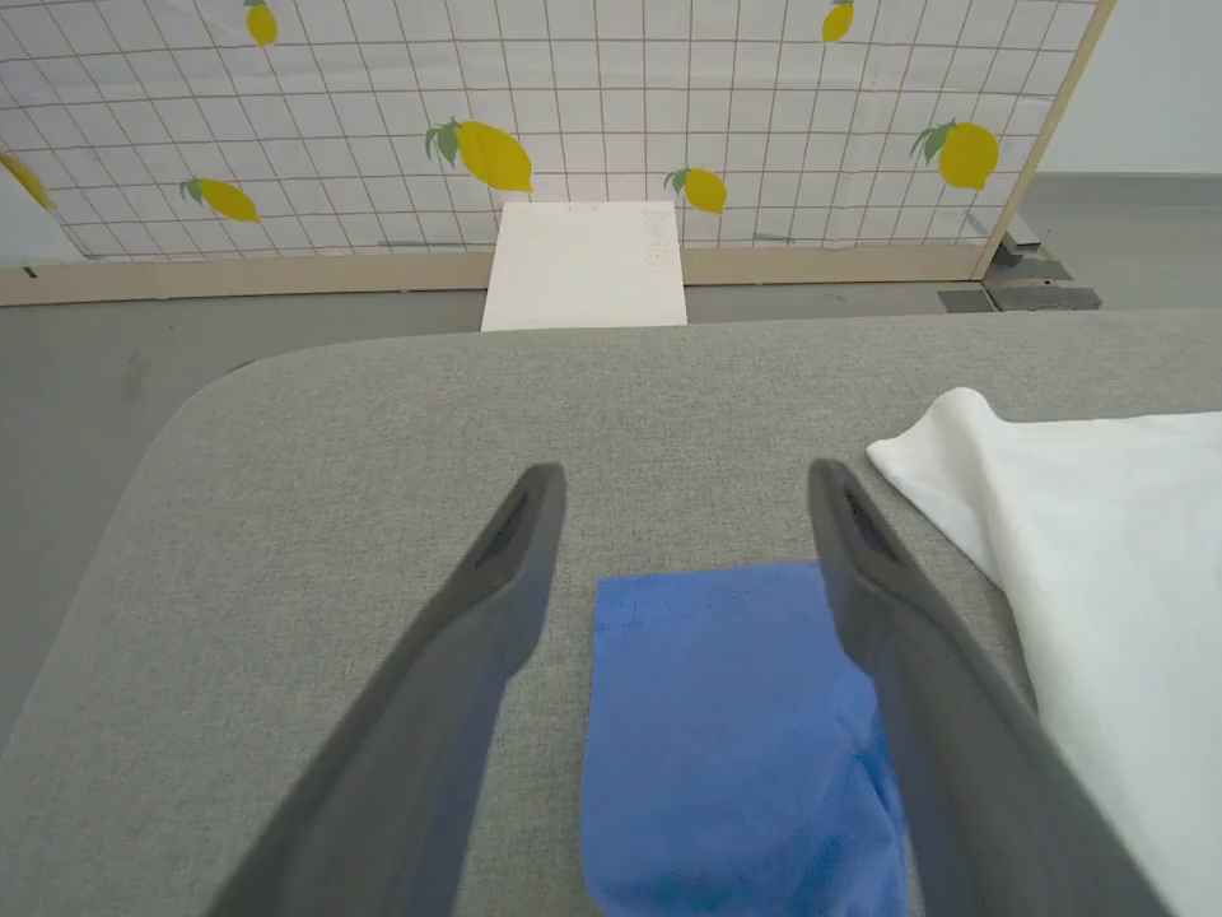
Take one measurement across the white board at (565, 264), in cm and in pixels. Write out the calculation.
Physical span ≈ 21.6 cm
Endpoints: (492, 267), (678, 261)
Span in the image = √((678 - 492)² + (267 - 261)²) = 186 px
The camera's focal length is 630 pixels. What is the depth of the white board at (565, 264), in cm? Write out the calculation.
Distance = focal length · physical span / span in the image = 630 · 21.6 / 186 = 73.2 cm
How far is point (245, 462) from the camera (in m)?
0.302
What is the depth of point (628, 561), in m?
0.258
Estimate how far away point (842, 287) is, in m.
0.939
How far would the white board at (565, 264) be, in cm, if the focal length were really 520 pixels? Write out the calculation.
Distance = focal length · physical span / span in the image = 520 · 21.6 / 186 = 60.4 cm
